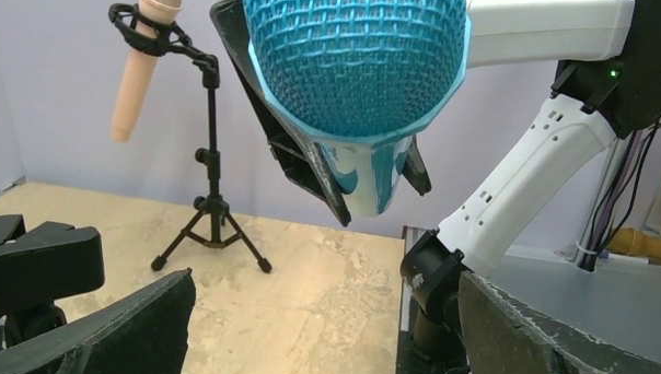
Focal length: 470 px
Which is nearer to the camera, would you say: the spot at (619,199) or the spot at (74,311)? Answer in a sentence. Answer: That would be the spot at (74,311).
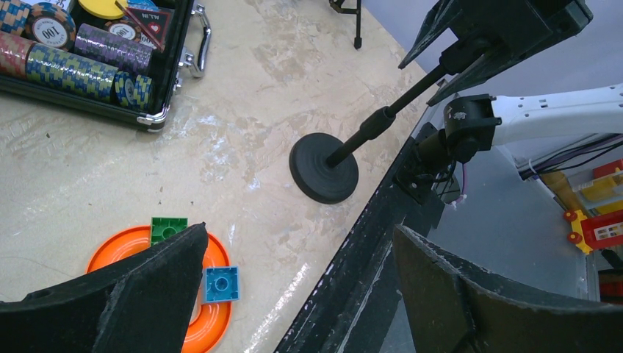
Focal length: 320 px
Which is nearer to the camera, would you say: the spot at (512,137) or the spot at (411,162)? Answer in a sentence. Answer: That would be the spot at (512,137).
